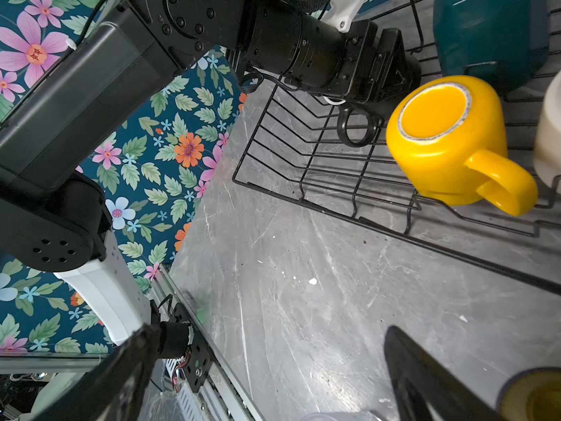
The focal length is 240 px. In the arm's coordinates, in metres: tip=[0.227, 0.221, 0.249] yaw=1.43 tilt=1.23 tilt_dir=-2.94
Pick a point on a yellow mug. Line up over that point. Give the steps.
Yellow mug: at (446, 129)
Spot straight below the gripper: (430, 364)
Gap right in the image ≈ 0.095 m
Gap up in the image ≈ 0.134 m
Image right, in the arm's axes = (cos(yaw), sin(yaw)) = (cos(1.43), sin(1.43)) = (0.140, 0.990)
Image up, in the arm's axes = (-sin(yaw), cos(yaw)) = (-0.990, 0.140)
Move = gap right × image right + gap up × image up = 0.095 × (0.140, 0.990) + 0.134 × (-0.990, 0.140) = (-0.119, 0.113) m
Target = tip + move = (0.227, 0.221) + (-0.119, 0.113) = (0.108, 0.334) m
Length of the move = √((-0.119)² + 0.113²) = 0.164 m
Lined up already (within 0.02 m)? 0.164 ≥ 0.02, so no
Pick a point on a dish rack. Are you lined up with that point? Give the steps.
Dish rack: at (296, 164)
Spot straight below the gripper: (430, 364)
Gap right in the image ≈ -0.116 m
Gap up in the image ≈ 0.326 m
Image right, in the arm's axes = (cos(yaw), sin(yaw)) = (cos(1.43), sin(1.43)) = (0.140, 0.990)
Image up, in the arm's axes = (-sin(yaw), cos(yaw)) = (-0.990, 0.140)
Move = gap right × image right + gap up × image up = -0.116 × (0.140, 0.990) + 0.326 × (-0.990, 0.140) = (-0.339, -0.069) m
Target = tip + move = (0.227, 0.221) + (-0.339, -0.069) = (-0.112, 0.152) m
Length of the move = √((-0.339)² + (-0.069)²) = 0.346 m
Lined up (within 0.02 m)? 0.346 ≥ 0.02, so no
